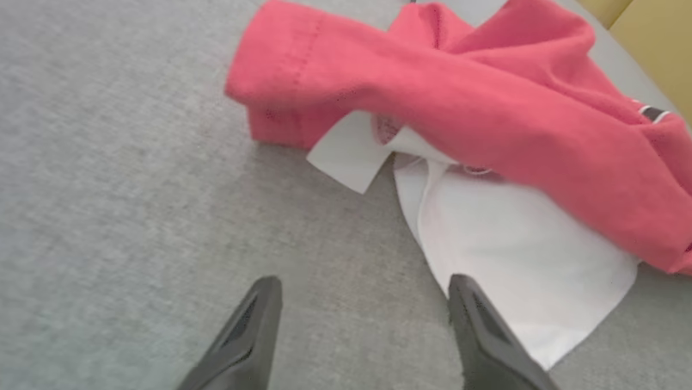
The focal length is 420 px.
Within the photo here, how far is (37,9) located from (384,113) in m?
0.13

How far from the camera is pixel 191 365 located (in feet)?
0.33

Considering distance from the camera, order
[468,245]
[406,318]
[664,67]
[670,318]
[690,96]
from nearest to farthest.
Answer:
1. [406,318]
2. [468,245]
3. [670,318]
4. [690,96]
5. [664,67]

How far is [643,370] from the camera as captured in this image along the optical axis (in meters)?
0.16

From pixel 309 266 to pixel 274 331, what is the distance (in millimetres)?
41

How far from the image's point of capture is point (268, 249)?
5.14 inches

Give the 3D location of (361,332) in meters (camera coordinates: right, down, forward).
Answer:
(0.005, 0.042, 0.124)

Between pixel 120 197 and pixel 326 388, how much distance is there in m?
0.08

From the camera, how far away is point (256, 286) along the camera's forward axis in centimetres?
9.9

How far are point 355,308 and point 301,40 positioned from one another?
0.263 feet

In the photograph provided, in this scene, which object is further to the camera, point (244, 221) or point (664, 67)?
point (664, 67)

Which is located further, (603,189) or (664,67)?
(664,67)

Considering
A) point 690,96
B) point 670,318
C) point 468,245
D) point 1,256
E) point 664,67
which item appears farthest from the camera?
point 664,67

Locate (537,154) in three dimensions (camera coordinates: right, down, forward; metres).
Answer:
(0.063, -0.013, 0.137)

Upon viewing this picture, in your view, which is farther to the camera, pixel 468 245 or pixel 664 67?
pixel 664 67

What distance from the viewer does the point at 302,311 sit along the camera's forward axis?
0.12m

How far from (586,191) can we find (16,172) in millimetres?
175

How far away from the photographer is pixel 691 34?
42.35 inches

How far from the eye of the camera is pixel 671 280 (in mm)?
216

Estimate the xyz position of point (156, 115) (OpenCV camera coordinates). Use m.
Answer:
(-0.063, -0.026, 0.148)

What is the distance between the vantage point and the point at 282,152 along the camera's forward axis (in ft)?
0.53

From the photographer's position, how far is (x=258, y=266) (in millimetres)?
125

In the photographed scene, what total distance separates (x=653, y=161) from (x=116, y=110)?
0.599 feet
